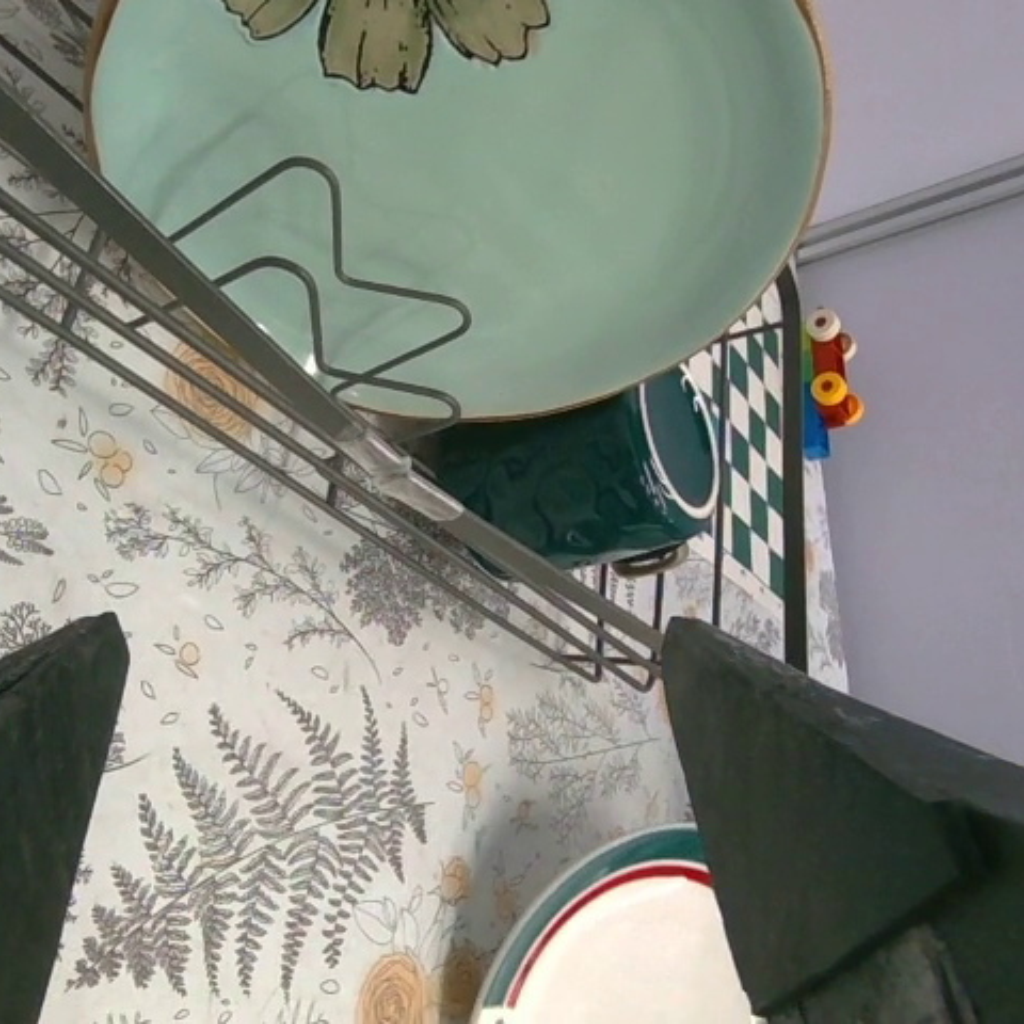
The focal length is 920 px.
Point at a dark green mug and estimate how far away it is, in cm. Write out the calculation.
Location: (587, 478)
Edge pixels: (561, 411), (600, 562)
Size in pixels = √((600 - 561)² + (562 - 411)²) = 156 px
True size ≈ 6.3 cm
Distance = focal length · true size / size in pixels = 920 · 6.3 / 156 = 37.2 cm
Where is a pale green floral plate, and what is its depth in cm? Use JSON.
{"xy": [568, 148], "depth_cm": 25.3}
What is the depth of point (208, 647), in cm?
30.4
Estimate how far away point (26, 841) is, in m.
0.109
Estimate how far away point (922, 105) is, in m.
0.746
